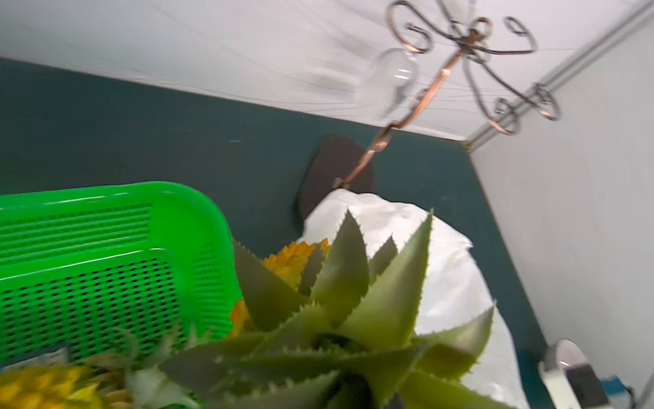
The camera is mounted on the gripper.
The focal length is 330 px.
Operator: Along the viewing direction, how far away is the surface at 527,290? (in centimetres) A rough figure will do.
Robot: 77
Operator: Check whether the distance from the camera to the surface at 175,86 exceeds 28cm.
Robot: yes
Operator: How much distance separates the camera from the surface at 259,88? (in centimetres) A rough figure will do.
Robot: 57
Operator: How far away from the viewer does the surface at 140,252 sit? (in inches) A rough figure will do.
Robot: 16
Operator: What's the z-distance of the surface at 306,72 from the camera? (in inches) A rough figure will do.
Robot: 22
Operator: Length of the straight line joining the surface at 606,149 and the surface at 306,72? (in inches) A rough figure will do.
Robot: 24
